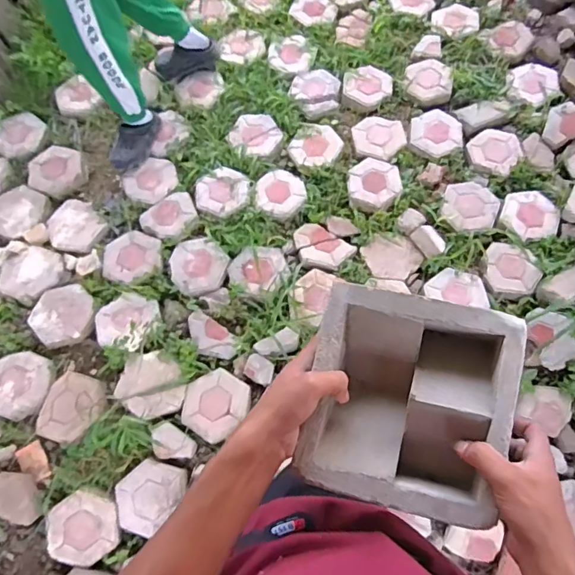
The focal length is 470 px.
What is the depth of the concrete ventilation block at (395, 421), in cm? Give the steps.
Opposite edges: (435, 300), (396, 510)
Real span ≈ 21.5 cm
Span in pixels = √((435 - 396)² + (510 - 300)²) = 214 px
Depth = focal length × real span / span in pixels = 470 × 21.5 / 214 = 47.2 cm
